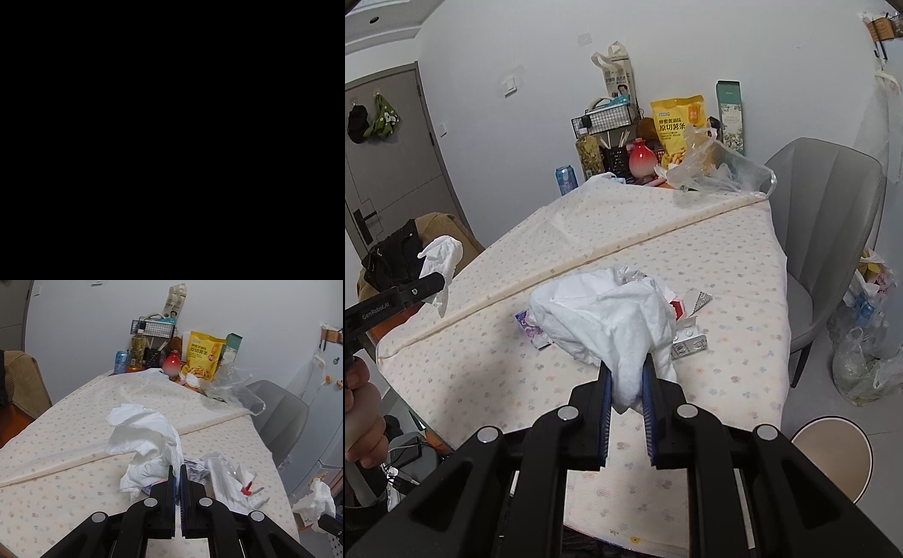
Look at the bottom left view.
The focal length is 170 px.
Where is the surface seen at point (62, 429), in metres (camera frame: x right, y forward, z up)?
(-0.260, 0.338, -0.023)

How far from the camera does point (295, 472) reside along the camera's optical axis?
0.997m

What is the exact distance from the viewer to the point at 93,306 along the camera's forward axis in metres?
0.927

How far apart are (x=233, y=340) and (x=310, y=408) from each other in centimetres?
79.6

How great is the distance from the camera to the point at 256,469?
374 millimetres

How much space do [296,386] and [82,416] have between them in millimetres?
1419

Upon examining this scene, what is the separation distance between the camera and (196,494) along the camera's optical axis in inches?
3.38

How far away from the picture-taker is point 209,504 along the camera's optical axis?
7.4 centimetres

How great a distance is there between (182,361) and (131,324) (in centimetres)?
46.5

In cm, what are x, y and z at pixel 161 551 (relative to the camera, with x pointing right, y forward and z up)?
(-1.4, 17.6, -18.2)

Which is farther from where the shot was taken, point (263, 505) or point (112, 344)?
point (112, 344)

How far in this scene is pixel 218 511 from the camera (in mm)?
68

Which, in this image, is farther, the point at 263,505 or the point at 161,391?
the point at 161,391

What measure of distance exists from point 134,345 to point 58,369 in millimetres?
855

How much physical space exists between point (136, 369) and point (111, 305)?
582 millimetres

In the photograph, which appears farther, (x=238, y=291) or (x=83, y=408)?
(x=238, y=291)

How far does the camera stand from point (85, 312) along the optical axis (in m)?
0.949

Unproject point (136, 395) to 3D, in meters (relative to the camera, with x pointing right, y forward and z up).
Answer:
(-0.122, 0.571, 0.081)

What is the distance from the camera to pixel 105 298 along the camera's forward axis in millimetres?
898

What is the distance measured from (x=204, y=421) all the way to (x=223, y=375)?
0.725 ft

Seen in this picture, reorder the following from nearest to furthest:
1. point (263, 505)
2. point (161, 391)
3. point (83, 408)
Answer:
point (263, 505)
point (83, 408)
point (161, 391)

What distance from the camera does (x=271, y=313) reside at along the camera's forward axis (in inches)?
33.44

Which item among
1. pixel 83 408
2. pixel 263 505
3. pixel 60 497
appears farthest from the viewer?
pixel 83 408
